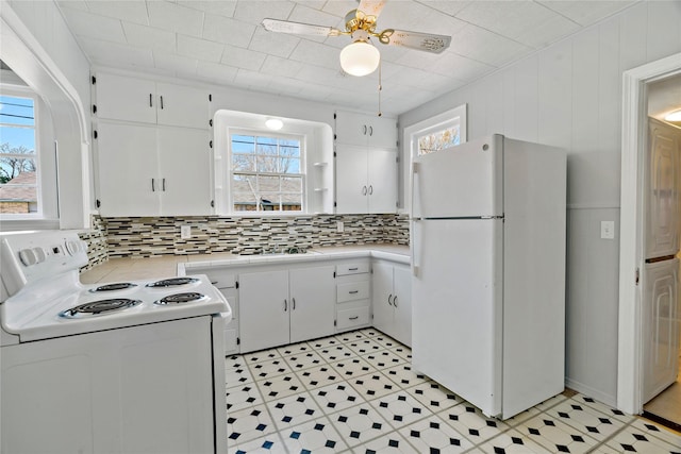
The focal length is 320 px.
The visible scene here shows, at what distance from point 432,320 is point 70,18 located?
116 inches

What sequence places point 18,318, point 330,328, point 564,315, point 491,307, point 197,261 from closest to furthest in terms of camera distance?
point 18,318
point 491,307
point 564,315
point 197,261
point 330,328

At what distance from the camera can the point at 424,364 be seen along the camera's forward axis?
2.31 m

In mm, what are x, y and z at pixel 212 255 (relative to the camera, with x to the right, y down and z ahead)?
(-1199, 269, 2979)

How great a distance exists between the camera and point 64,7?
5.91 feet

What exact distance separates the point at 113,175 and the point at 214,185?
759mm

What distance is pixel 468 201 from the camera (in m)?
1.92

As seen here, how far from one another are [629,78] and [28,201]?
3.91 metres

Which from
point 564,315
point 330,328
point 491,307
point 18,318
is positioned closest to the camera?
point 18,318

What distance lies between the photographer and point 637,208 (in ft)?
6.03

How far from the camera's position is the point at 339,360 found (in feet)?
8.64

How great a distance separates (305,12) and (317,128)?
1782 mm

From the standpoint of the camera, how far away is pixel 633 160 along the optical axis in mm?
1831

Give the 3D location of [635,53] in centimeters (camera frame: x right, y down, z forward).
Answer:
(171, -100, 184)

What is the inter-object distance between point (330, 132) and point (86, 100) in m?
2.09

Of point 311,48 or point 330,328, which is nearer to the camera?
point 311,48

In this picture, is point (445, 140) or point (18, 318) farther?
point (445, 140)

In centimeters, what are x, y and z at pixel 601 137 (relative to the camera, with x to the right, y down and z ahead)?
(165, -56, 201)

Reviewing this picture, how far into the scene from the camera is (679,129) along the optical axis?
2.11 meters

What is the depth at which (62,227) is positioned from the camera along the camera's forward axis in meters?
2.12

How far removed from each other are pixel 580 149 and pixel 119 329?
272cm

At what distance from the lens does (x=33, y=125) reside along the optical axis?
221 cm
